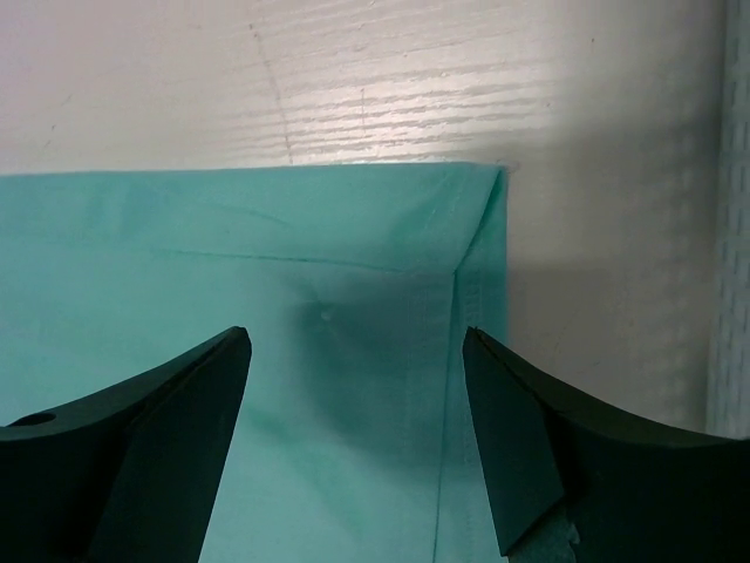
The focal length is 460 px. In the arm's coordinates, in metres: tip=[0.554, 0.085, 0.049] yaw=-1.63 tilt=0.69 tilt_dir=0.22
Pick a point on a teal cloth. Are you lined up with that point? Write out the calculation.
Teal cloth: pixel (355, 272)
Spot straight below the gripper: (376, 314)
Gap right in the image ≈ -0.008 m
Gap up in the image ≈ 0.017 m
Image right, in the arm's axes = (cos(yaw), sin(yaw)) = (cos(-1.63), sin(-1.63)) = (-0.059, -0.998)
Image up, in the arm's axes = (-sin(yaw), cos(yaw)) = (0.998, -0.059)
Move = gap right · image right + gap up · image up = -0.008 · (-0.059, -0.998) + 0.017 · (0.998, -0.059) = (0.017, 0.007) m
New position = tip + move = (0.554, 0.085) + (0.017, 0.007) = (0.571, 0.092) m
Length of the move = √(0.017² + 0.007²) = 0.018 m
Lined up (within 0.02 m)? 0.018 < 0.02, so yes
